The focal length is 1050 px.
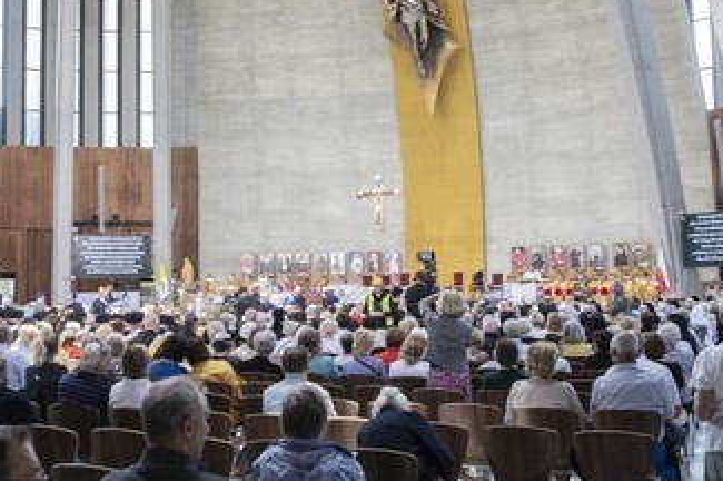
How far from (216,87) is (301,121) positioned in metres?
2.60

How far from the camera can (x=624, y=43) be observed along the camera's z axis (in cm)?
2274

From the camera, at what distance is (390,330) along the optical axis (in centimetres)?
1159

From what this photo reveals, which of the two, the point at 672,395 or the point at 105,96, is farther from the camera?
the point at 105,96

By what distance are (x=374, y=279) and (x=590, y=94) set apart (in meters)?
7.31

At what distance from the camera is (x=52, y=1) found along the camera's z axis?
102 feet

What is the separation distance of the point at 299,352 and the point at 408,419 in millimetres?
1443

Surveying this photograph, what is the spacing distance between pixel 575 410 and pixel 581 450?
0.84m

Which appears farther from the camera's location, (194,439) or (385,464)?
(385,464)

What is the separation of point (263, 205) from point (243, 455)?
22.7 m

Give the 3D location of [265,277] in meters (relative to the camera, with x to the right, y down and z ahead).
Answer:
(-2.67, 1.02, 29.03)

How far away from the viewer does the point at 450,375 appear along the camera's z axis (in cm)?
920

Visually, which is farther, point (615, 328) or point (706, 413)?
point (615, 328)

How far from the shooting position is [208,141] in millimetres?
29713

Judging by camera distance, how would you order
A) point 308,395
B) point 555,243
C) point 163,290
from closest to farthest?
point 308,395 → point 163,290 → point 555,243

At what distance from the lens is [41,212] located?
98.4 ft

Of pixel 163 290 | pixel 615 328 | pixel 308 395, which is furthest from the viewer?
pixel 163 290

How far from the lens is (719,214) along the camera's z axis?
21674 mm

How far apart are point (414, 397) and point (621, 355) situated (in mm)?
1764

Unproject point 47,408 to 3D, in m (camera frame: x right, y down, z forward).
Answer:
(-2.46, 1.32, 8.05)

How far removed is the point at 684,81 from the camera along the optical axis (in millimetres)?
27403

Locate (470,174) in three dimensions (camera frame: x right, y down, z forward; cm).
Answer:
(289, -178, 2874)

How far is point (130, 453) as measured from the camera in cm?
612
